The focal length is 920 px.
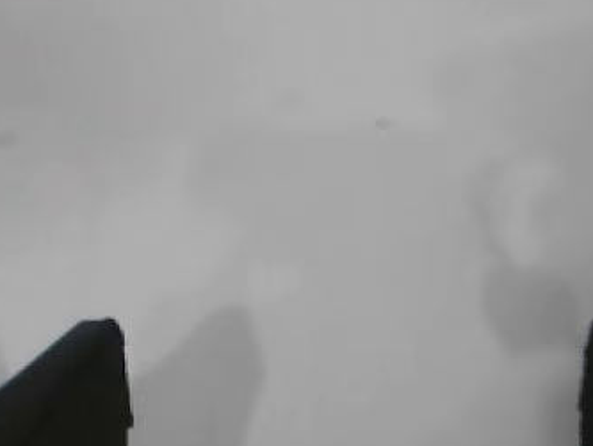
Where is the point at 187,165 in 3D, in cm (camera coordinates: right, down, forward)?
(-2.9, -1.6, 24.8)

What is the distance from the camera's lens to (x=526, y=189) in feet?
0.95

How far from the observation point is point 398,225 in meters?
0.27

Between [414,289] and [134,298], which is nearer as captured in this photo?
[134,298]

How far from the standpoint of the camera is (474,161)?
0.935 ft

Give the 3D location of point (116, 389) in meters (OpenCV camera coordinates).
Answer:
(-0.020, 0.019, 0.106)

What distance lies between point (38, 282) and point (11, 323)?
0.01m

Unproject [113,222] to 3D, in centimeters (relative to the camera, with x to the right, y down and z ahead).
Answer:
(-4.6, 0.0, 23.7)

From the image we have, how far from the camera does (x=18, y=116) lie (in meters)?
0.23

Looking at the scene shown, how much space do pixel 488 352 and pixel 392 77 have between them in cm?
8.8

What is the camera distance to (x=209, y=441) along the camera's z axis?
0.23 meters

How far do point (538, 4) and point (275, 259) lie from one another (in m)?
0.14

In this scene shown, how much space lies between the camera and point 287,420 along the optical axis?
0.24 meters

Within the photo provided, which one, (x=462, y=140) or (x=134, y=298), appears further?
(x=462, y=140)

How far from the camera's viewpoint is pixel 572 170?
0.30 meters

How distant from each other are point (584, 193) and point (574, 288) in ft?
0.11

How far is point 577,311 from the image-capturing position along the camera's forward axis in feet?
0.94

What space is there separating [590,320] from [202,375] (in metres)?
0.13

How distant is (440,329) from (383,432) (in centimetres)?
3.5

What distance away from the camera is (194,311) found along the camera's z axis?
24.0 centimetres

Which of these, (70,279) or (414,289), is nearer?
(70,279)
